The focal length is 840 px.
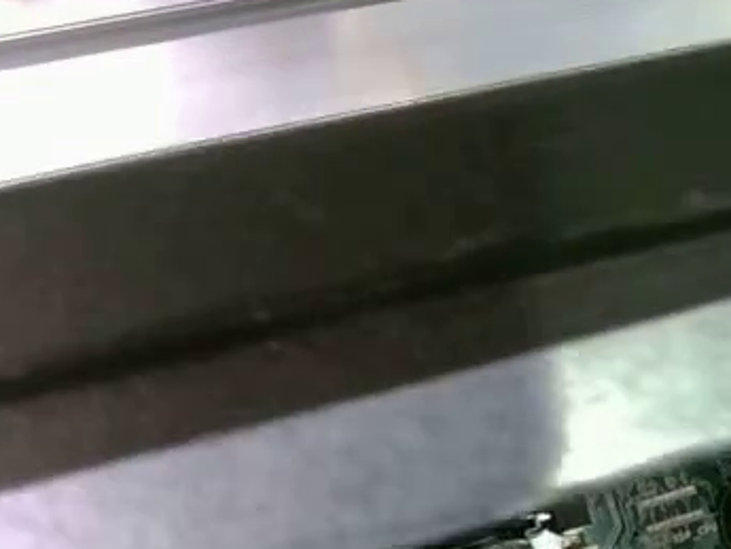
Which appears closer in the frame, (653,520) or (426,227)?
(426,227)

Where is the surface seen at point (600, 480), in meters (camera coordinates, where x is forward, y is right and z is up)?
(0.037, 0.010, -0.009)

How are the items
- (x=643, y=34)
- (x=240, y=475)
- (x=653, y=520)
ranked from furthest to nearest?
(x=643, y=34) > (x=653, y=520) > (x=240, y=475)

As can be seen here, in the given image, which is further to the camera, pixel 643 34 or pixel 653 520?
pixel 643 34

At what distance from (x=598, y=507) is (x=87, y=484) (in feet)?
0.575

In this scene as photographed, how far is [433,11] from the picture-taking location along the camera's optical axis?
243 mm

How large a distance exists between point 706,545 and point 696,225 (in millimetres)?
176

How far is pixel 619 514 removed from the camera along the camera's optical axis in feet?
0.623

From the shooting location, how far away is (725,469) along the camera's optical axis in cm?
19.8

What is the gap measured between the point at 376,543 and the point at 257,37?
0.213 metres

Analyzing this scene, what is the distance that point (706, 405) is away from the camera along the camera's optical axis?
1.51 inches

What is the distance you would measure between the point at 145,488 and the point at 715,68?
32 millimetres

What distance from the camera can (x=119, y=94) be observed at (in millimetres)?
220

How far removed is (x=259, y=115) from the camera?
225mm

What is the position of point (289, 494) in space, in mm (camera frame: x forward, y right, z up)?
(34, -3, -9)

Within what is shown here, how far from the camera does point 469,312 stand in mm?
37

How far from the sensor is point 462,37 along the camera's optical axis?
242mm

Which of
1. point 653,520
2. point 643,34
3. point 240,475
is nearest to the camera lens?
point 240,475

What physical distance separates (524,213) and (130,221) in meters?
0.017

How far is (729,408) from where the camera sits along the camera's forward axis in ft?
0.127

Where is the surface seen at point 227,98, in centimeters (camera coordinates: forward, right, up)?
(22.5, -3.6, 4.6)
